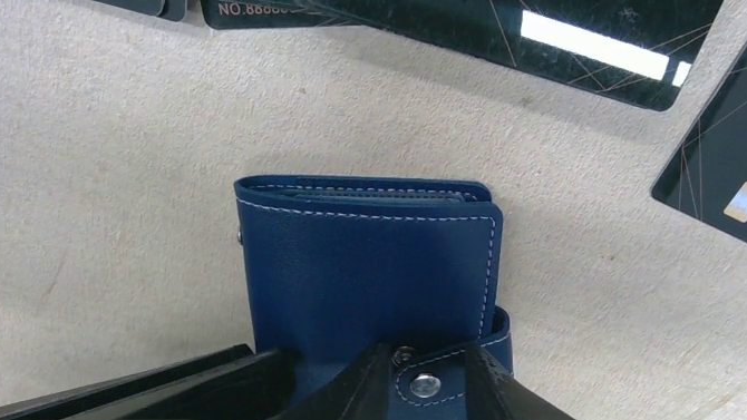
> Left or right: which way must the jaws travel to line up with the card holder @ (372, 250)? Tell me briefly.
Confirmed: left.
> Depth estimate for the card holder @ (372, 250), please. Tell me briefly.
The depth is 14.5 cm.
